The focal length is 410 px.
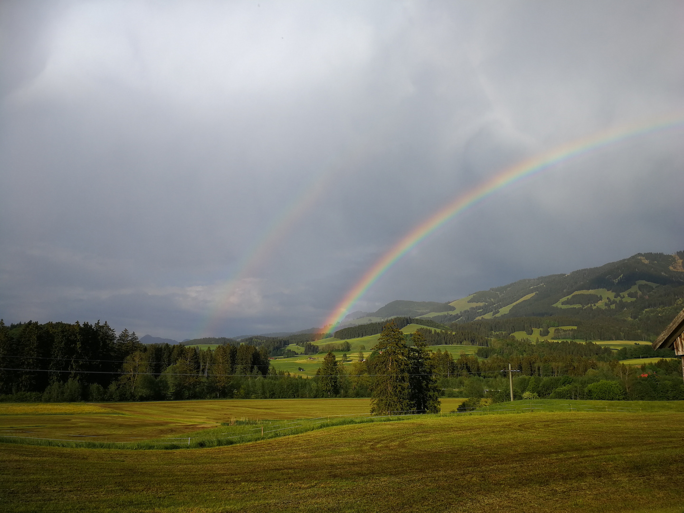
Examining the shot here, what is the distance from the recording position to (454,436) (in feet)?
88.1

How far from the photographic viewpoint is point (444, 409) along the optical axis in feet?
251

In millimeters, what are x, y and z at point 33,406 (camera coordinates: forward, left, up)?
(68688, 51303, -25000)

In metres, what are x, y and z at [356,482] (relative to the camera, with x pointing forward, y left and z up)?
(14.62, -0.53, -8.00)

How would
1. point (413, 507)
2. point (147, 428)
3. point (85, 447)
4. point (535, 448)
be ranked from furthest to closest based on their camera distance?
point (147, 428), point (85, 447), point (535, 448), point (413, 507)

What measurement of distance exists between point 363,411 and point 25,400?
62.6m

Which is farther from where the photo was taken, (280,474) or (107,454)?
(107,454)

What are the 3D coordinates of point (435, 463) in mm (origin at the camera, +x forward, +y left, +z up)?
(17578, -3992, -8824)

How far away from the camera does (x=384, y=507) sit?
11.3 meters

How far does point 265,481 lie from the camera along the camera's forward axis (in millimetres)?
15250

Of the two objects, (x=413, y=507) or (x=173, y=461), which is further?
(x=173, y=461)

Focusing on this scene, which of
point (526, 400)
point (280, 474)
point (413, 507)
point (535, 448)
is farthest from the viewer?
point (526, 400)

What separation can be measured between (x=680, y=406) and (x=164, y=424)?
73.4 metres

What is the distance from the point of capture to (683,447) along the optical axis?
60.6 ft

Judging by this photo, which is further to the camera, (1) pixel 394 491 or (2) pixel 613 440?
(2) pixel 613 440

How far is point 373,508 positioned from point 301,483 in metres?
4.37

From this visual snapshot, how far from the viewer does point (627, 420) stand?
3503cm

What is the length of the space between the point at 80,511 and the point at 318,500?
267 inches

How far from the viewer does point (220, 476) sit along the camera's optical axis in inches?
660

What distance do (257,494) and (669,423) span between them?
3156cm

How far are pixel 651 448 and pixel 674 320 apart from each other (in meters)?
12.7

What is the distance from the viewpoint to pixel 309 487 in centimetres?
1405

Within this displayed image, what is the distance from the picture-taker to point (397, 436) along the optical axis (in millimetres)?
28234
